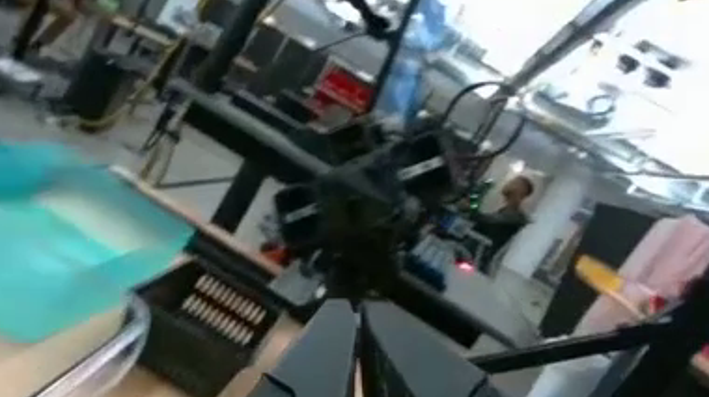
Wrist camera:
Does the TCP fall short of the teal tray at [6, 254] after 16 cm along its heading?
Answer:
Yes
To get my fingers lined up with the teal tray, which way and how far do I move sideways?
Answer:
Left: 21.4 cm
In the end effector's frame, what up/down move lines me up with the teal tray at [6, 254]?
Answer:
Down: 10.6 cm
